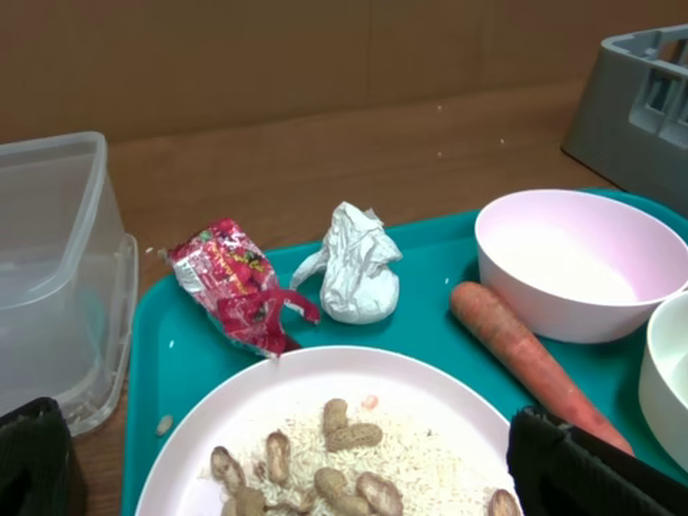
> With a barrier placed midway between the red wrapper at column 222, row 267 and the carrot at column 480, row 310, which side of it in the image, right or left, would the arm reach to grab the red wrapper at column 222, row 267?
left
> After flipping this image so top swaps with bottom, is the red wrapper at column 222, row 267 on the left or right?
left
